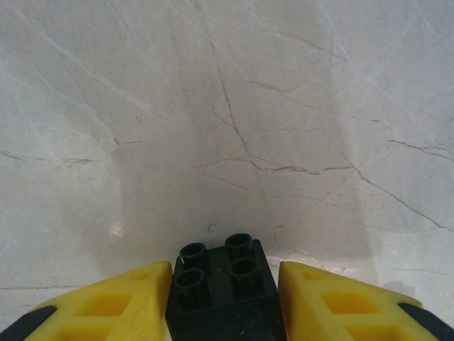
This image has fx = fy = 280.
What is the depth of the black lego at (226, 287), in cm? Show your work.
True span ≈ 3.0 cm
Endpoints: (171, 287), (276, 287)
Span in pixels = 276 − 171 = 105 px
Depth = focal length × true span / span in pixels = 280 × 3.0 / 105 = 8.0 cm
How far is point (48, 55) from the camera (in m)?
0.09
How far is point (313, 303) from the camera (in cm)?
6.3
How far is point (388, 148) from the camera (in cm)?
9.8
